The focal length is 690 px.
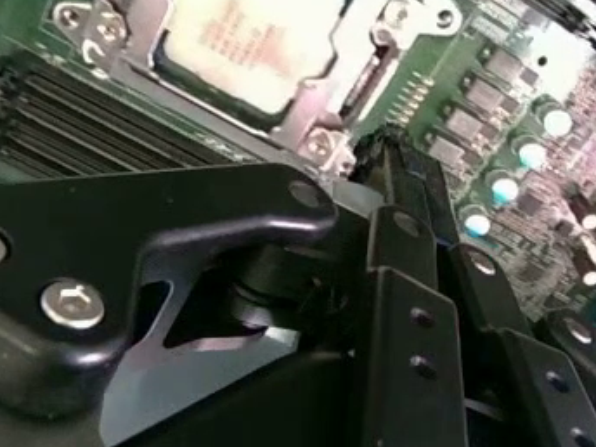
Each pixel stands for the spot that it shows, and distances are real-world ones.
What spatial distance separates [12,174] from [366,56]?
12.3 cm

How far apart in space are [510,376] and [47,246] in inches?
2.43

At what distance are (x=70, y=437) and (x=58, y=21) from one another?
164 millimetres

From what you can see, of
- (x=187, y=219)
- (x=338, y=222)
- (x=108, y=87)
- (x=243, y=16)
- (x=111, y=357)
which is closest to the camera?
(x=111, y=357)

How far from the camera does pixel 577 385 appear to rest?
9.3 cm

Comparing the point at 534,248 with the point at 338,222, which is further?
the point at 534,248

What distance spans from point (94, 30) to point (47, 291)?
14.7cm

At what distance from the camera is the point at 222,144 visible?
0.736ft

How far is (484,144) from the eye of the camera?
0.703 feet

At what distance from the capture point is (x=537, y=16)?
0.195 metres

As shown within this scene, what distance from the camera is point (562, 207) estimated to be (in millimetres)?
223

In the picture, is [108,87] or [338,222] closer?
[338,222]

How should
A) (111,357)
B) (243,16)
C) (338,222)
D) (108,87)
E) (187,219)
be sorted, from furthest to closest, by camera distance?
(108,87) → (243,16) → (338,222) → (187,219) → (111,357)

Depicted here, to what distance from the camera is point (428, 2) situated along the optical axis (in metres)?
0.194

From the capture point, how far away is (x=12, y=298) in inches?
2.88

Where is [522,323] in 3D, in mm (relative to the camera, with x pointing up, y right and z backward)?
(-16, 37, -111)

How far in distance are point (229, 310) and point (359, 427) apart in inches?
1.77

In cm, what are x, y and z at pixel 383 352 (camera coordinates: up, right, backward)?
(-1.6, 1.0, -8.3)

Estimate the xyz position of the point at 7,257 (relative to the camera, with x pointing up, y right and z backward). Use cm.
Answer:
(-0.4, -3.2, -7.8)

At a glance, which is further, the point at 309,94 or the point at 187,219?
the point at 309,94

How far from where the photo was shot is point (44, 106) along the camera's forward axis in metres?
0.217

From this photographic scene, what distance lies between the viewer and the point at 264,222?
0.104 m
